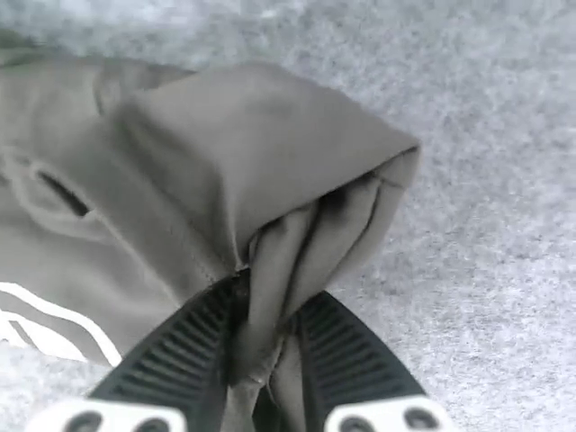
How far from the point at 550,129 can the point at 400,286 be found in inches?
3.31

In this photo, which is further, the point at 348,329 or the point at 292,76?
the point at 292,76

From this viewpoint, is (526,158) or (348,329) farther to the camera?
(526,158)

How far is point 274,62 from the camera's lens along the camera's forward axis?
14.0 cm

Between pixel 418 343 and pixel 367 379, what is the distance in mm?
123

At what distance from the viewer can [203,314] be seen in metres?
0.105

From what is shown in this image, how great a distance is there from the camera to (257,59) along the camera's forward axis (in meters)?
0.140

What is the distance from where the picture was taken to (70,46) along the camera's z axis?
0.465 feet

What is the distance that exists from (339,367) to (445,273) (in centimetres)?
10.4

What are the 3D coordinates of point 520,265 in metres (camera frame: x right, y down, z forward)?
(0.099, 0.023, 0.172)

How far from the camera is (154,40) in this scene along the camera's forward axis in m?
0.139

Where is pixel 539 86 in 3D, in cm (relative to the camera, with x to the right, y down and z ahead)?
(8.7, -4.2, 13.9)

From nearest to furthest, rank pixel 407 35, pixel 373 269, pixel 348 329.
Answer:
pixel 348 329
pixel 407 35
pixel 373 269

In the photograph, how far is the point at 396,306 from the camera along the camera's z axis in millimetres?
187

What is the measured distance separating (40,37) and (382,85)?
0.120m

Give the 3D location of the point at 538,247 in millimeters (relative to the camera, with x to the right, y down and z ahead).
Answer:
(104, 14, 168)

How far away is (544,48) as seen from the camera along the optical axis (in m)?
0.133

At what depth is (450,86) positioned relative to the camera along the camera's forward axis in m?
0.141

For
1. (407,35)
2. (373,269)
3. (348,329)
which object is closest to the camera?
(348,329)

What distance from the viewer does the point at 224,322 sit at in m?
0.105

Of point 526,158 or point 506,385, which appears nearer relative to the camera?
point 526,158

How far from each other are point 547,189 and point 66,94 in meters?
0.181
